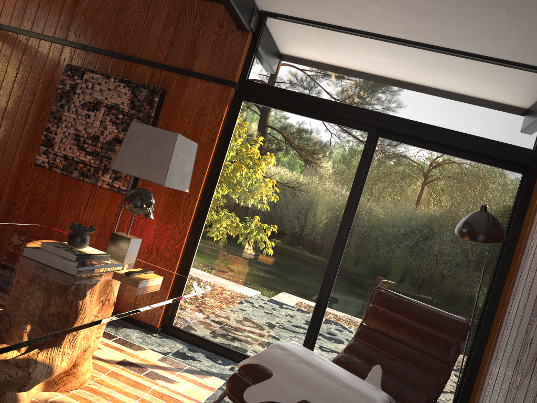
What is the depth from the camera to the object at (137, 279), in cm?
217.0
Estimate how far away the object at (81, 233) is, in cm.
214.9
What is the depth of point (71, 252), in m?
2.119
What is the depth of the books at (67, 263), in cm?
212.6
